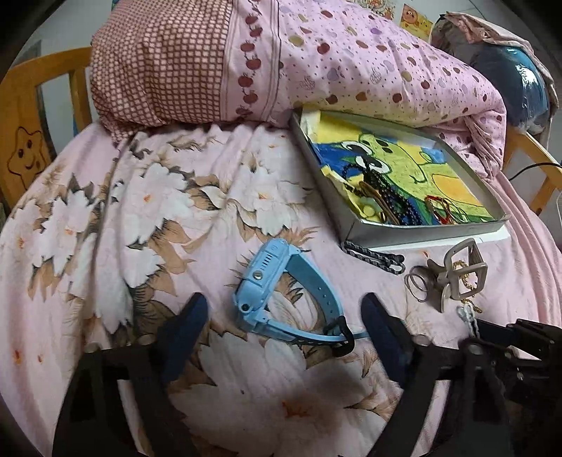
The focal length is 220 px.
1. Length of the straight line joining the surface at (453, 194) and the surface at (111, 179), in millimeters?
468
2. Please tell me the depth of the blue watch at (281, 302) as seen from the camera. Answer in millimeters.
134
3. What's the camera's distance to the surface at (116, 181), in millimeters?
160
4. the depth at the surface at (111, 179), in millimeters?
161
